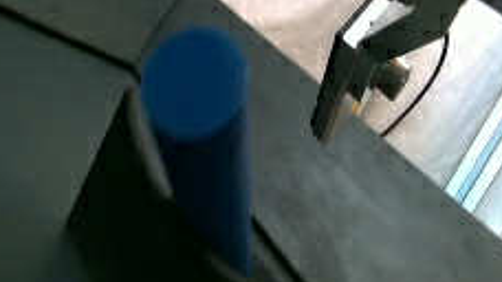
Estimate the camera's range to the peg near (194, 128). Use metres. 0.118 metres.
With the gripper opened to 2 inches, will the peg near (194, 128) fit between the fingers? Yes.
